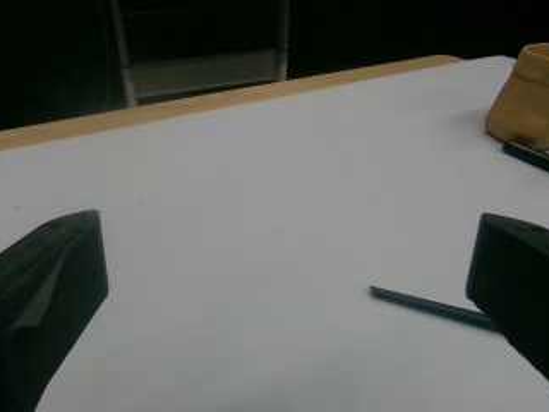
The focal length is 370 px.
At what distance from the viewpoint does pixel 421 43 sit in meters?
1.298

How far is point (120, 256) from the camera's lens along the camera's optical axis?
0.223 m

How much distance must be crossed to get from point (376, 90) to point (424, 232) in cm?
28.0

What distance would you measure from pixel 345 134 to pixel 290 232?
16.4 cm

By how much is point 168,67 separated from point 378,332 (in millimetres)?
1656

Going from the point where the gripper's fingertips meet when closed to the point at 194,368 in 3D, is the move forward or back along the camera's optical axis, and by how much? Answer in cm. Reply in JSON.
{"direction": "forward", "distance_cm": 5.6}

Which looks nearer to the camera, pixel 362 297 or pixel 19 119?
pixel 362 297

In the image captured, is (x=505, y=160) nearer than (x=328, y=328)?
No

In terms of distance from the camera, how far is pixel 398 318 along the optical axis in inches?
7.90

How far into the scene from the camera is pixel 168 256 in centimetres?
22.5

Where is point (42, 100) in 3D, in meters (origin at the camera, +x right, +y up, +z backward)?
(-0.929, 0.422, -1.425)

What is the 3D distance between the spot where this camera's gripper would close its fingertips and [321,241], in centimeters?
13.5

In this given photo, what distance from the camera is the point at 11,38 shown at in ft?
4.228

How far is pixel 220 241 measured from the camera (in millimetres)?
240

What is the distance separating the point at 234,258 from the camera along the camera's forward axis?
0.228 m

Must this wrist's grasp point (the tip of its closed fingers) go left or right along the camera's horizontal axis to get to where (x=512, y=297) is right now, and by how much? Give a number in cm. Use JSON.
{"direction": "right", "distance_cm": 4.9}

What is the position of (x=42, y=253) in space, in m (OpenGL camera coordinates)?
(-0.043, -0.009, -0.066)

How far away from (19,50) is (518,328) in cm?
169.5

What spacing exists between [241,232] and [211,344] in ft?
0.278

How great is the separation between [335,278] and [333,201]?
77 mm

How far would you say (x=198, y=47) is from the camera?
5.330 feet

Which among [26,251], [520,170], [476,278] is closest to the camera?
[26,251]

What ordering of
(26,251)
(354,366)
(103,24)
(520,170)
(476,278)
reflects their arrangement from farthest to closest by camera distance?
(103,24)
(520,170)
(354,366)
(476,278)
(26,251)

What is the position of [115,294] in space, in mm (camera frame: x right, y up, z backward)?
(-88, -49, -200)

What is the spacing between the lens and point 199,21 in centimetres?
157.0

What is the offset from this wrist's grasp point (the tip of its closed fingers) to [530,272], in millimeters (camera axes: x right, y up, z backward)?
(50, -6, 35)
